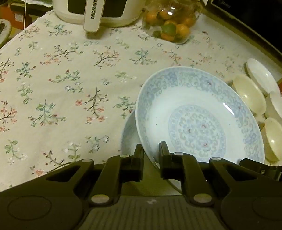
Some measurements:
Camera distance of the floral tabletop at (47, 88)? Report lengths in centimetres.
About 24.2 cm

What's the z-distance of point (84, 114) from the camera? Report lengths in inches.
About 9.5 in

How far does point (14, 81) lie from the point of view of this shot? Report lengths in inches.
About 9.0 in

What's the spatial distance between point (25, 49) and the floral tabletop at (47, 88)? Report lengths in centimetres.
About 11.6 cm

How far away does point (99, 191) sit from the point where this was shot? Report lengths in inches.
About 2.6 in

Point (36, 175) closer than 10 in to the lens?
Yes

